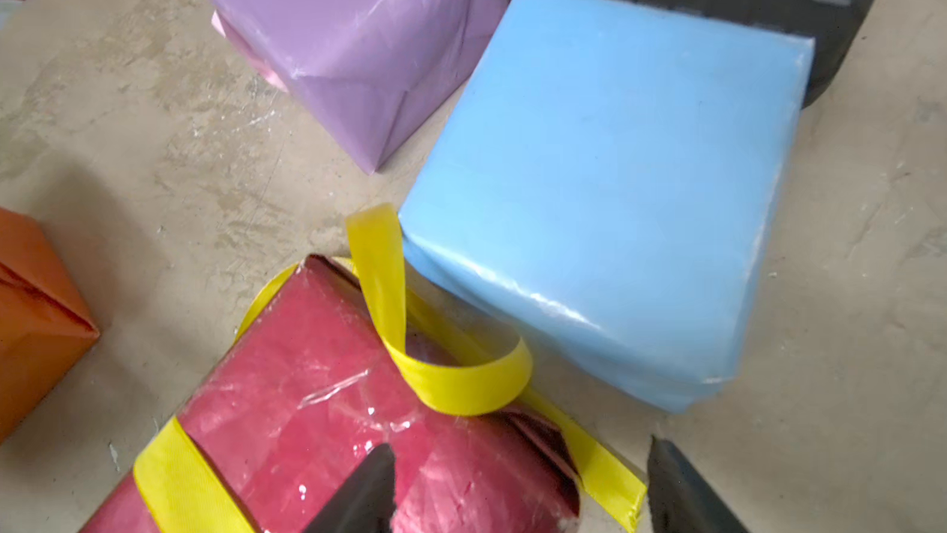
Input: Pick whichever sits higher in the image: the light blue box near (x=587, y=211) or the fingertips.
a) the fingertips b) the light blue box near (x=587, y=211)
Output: b
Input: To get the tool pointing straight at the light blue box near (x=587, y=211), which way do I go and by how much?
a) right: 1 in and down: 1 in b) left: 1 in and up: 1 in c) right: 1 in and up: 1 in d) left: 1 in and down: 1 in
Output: c
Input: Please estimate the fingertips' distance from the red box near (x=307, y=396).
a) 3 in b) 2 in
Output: a
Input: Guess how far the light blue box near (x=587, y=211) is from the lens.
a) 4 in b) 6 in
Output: b
